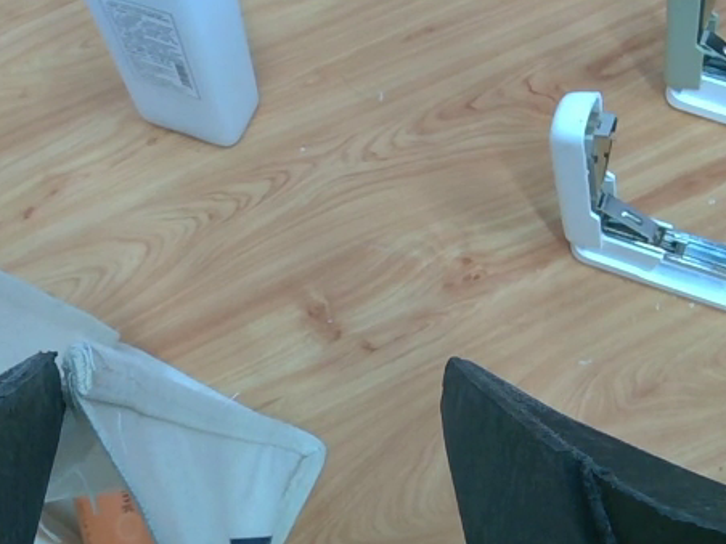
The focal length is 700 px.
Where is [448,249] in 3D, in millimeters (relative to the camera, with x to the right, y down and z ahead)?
(49, -13, 426)

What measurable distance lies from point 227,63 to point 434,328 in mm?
192

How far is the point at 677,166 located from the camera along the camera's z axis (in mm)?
448

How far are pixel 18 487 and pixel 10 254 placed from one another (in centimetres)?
35.8

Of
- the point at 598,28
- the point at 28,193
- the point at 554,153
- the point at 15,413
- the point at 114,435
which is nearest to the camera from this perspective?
the point at 15,413

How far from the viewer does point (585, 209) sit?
376 mm

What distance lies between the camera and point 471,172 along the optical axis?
0.447 m

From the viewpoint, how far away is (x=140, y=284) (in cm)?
41.6

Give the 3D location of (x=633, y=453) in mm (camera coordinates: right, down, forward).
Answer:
(37, 25, 102)

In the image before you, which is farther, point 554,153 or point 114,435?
point 554,153

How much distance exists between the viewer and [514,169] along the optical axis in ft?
1.467

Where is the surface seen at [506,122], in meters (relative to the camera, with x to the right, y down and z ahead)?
(0.088, -0.094, 0.461)

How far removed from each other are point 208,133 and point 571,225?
0.225 m

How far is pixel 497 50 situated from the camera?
483 mm

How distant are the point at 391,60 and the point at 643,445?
283 mm

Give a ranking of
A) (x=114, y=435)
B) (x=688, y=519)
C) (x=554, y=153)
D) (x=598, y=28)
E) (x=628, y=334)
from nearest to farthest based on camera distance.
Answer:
(x=688, y=519) → (x=114, y=435) → (x=554, y=153) → (x=628, y=334) → (x=598, y=28)

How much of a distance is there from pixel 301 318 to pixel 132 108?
0.197 metres

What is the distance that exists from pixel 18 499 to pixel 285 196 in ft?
1.114

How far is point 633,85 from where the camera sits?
471mm

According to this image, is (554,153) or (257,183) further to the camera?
(257,183)

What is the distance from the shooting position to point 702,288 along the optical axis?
406 millimetres

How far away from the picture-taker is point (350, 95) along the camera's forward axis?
47.0 centimetres

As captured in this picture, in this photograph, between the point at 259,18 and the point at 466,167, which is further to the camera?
the point at 259,18
